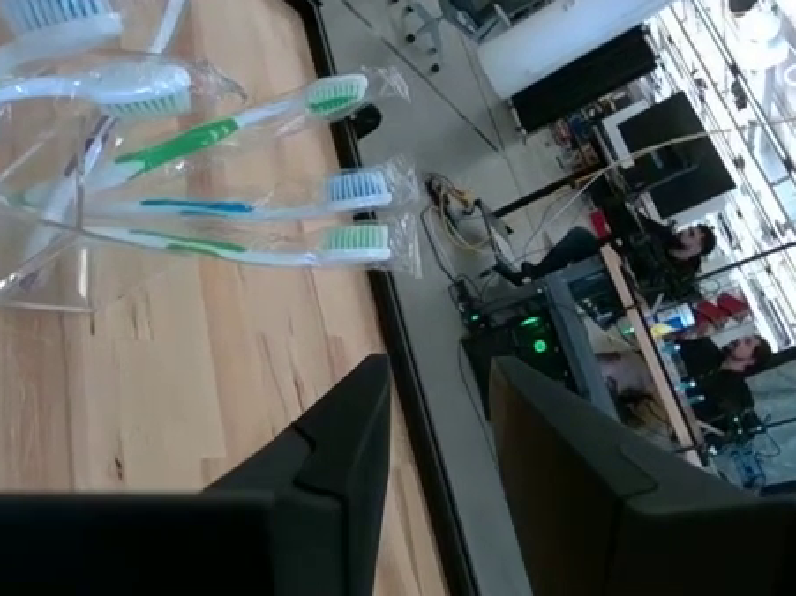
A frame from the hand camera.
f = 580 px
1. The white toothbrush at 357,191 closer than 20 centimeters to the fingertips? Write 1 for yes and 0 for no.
1
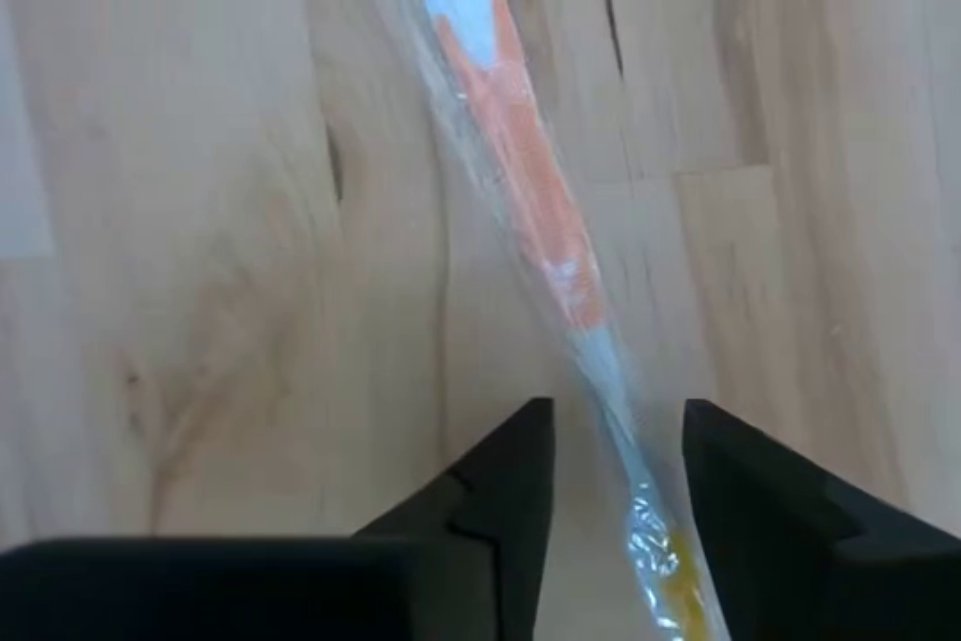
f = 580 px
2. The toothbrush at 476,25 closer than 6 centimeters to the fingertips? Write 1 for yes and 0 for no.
0
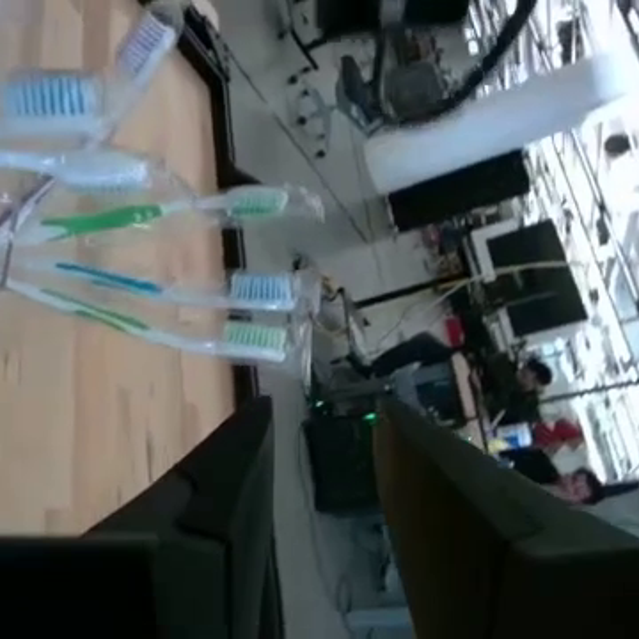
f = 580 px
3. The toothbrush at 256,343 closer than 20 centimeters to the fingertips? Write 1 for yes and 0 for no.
1
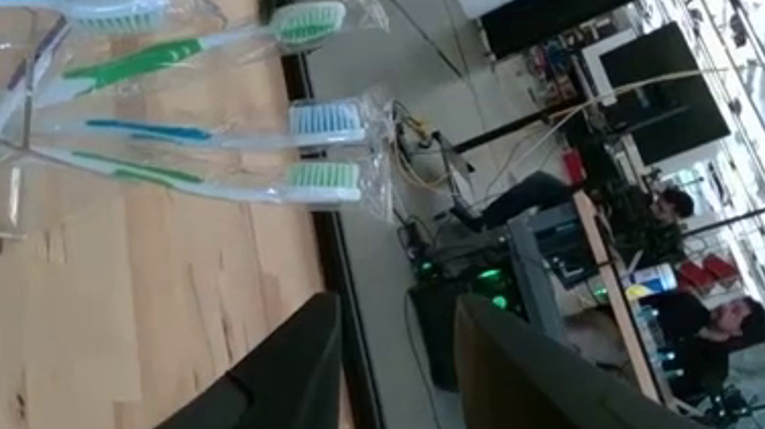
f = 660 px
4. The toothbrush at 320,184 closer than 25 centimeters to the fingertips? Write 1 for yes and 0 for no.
1
